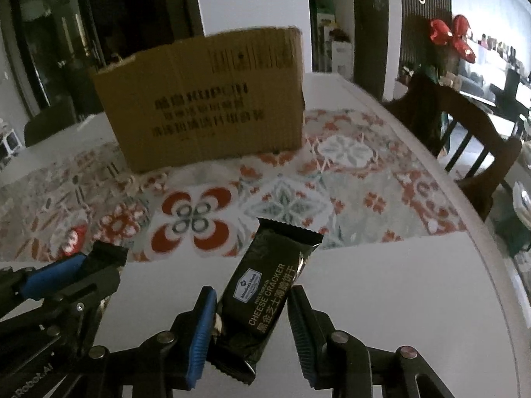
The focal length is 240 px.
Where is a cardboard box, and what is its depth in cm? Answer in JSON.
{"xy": [223, 95], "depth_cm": 22.3}
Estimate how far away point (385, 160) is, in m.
0.26
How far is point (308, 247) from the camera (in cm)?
12.7
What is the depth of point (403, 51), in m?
1.48
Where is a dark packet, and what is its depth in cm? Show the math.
Position in the image: (251, 304)
Opposite edges: (228, 282), (282, 308)
Apparent span = sqrt((282 - 228)^2 + (308 - 282)^2) = 60 px
Real span: about 3.0 cm
Depth = focal length * real span / apparent span = 240 * 3.0 / 60 = 12.0 cm
